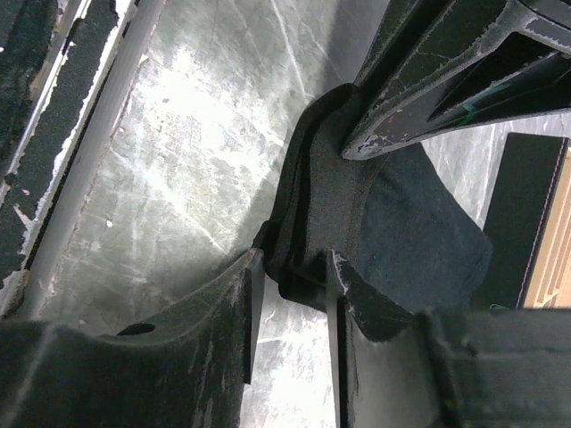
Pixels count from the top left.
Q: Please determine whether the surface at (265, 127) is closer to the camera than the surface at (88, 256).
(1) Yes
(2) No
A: 2
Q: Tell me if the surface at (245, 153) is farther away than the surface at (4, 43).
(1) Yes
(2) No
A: 1
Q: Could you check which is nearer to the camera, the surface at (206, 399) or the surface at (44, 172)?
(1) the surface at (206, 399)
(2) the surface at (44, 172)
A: 1
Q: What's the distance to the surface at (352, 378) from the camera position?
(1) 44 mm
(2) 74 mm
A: 2
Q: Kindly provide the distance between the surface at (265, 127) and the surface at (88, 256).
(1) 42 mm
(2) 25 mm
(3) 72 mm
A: 3
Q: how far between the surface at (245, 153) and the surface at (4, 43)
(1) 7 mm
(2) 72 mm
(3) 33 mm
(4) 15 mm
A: 2
